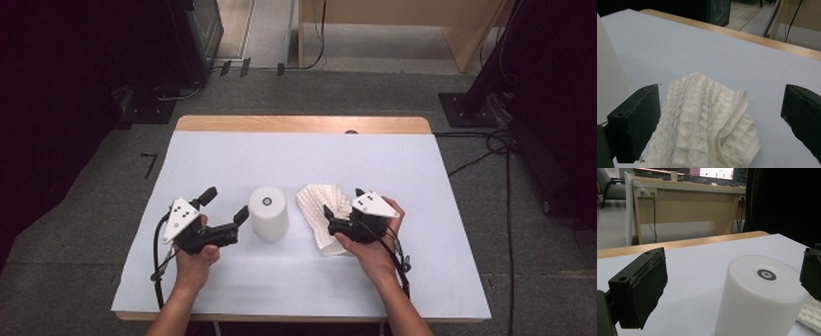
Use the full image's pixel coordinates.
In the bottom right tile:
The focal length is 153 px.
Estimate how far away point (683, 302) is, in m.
0.266
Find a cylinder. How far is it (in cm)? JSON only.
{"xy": [759, 297], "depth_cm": 14.4}
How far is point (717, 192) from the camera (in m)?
1.762
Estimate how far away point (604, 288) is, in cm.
26.9
